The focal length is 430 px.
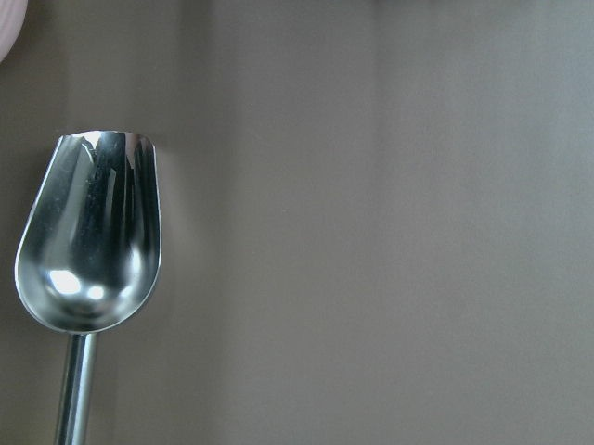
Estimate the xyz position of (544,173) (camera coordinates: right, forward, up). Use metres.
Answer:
(0.192, 0.334, 0.037)

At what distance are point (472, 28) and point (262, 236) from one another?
9.10 inches

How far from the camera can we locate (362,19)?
1.094 feet

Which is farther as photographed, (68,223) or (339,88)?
(339,88)

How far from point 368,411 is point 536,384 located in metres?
0.133

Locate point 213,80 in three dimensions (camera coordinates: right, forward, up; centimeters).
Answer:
(-6.5, 33.2, 10.9)

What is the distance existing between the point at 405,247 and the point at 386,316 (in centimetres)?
5.6

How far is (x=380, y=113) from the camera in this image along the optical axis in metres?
0.333

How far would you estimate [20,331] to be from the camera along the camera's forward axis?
1.087 ft

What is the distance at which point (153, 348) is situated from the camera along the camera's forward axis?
33.2 cm

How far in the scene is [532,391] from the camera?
0.334 metres

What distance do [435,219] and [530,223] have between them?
7.4cm

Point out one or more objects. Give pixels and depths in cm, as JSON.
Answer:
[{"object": "scoop", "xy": [88, 241], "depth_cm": 30.4}]

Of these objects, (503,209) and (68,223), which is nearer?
(68,223)

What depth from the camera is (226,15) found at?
33.2 centimetres

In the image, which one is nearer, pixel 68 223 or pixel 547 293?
pixel 68 223

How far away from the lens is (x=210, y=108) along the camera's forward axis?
0.332 meters

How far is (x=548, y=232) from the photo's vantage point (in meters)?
0.334
